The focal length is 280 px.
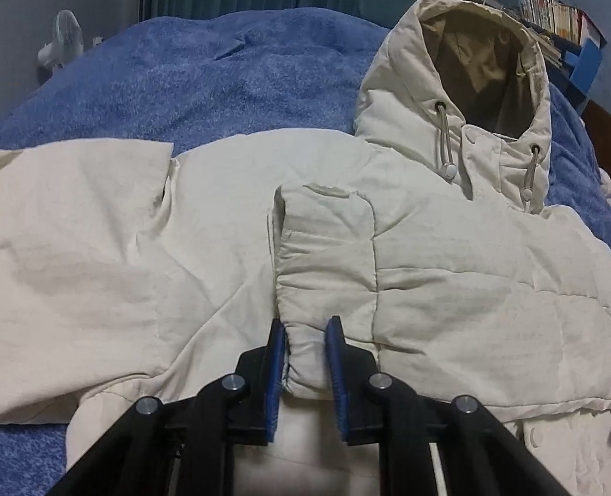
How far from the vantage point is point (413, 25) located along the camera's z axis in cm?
21.6

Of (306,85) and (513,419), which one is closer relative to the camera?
(513,419)

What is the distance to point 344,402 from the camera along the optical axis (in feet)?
0.233

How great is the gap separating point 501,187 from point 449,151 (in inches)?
2.88

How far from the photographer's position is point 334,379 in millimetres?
83

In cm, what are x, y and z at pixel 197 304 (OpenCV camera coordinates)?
(-4.7, 2.4, 11.5)

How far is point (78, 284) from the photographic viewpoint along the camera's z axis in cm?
9.5

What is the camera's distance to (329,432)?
0.103 metres

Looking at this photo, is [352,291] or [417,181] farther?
[417,181]

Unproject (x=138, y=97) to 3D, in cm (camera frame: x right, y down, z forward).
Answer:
(-19.7, -17.9, 25.8)

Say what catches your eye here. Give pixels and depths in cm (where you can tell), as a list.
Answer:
- small fan (63, 37)
- cream hooded puffer jacket (448, 279): 12.5 cm

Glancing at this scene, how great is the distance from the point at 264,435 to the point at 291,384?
1.65 inches

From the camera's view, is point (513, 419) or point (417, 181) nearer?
point (513, 419)

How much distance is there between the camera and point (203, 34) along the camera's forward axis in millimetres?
484

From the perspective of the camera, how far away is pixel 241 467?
0.085 m

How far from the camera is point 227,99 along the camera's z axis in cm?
29.0

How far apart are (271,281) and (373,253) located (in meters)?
0.053

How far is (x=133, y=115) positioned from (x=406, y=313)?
1.028ft
